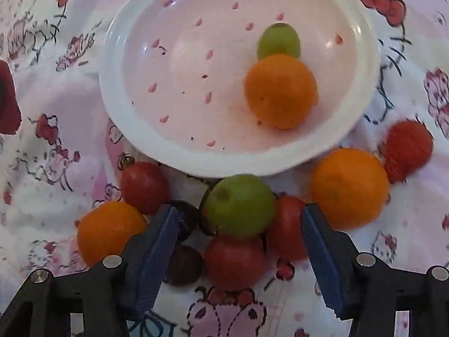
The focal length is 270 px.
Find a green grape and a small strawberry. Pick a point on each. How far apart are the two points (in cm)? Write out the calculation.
Green grape: at (279, 39), depth ≈ 15.8 cm
Small strawberry: at (407, 148), depth ≈ 12.6 cm
Difference across the image ≈ 9.6 cm
Depth difference = 15.8 − 12.6 = 3.2 cm
Total distance = √(difference across the image² + depth difference²) = √(9.6² + 3.2²) = 10.1 cm
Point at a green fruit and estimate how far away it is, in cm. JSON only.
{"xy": [240, 211], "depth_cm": 11.7}
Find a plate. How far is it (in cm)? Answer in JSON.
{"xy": [130, 123], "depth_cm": 15.6}
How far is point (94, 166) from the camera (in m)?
0.169
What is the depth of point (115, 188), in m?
0.165
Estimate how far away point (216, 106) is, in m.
0.179
